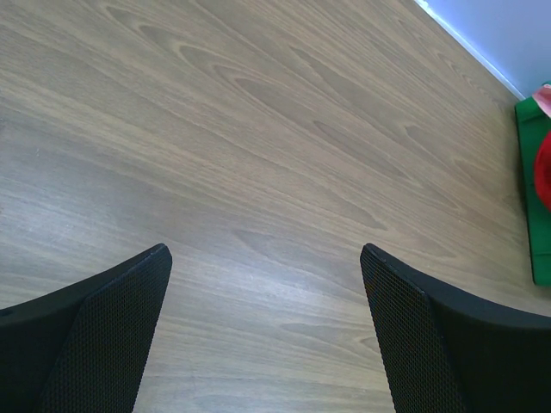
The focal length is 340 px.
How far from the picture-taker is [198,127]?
11.75 inches

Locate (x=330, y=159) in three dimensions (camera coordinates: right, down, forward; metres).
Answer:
(0.058, -0.056, 0.371)

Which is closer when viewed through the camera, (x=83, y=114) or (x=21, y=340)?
(x=21, y=340)

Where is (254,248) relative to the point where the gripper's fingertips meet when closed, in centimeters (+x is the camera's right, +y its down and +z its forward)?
(-1.5, 1.5, 15.6)

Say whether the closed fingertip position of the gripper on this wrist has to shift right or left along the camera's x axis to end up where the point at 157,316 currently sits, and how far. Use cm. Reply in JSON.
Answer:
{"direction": "left", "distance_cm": 4.2}

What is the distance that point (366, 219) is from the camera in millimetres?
382

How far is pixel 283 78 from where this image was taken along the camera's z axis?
359 mm

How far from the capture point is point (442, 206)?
1.514ft

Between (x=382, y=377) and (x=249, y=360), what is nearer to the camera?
(x=249, y=360)

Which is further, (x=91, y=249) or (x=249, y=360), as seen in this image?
(x=249, y=360)

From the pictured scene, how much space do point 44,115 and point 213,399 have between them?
0.25m

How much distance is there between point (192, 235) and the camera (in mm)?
278

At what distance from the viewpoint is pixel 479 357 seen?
2.46 inches

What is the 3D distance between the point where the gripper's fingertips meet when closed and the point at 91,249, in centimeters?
15.6

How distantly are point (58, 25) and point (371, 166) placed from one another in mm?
329

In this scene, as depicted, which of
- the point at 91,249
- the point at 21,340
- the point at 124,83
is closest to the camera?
the point at 21,340

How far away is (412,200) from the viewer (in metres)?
0.43

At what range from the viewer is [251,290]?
0.972ft

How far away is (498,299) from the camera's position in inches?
19.30

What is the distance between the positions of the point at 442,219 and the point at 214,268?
1.072 ft

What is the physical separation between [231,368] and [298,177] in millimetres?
187

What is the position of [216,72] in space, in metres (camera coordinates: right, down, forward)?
(-0.058, -0.131, 0.318)

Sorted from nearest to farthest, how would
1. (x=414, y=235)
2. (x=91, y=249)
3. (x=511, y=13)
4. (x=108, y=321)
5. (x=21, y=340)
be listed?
(x=21, y=340) < (x=108, y=321) < (x=91, y=249) < (x=414, y=235) < (x=511, y=13)

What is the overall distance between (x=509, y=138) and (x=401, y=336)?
654 millimetres

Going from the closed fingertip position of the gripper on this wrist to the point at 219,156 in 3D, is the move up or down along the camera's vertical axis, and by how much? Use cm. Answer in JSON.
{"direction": "up", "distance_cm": 6.8}

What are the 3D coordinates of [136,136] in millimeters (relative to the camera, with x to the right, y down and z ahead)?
(-114, -60, 270)

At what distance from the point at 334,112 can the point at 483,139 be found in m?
0.32
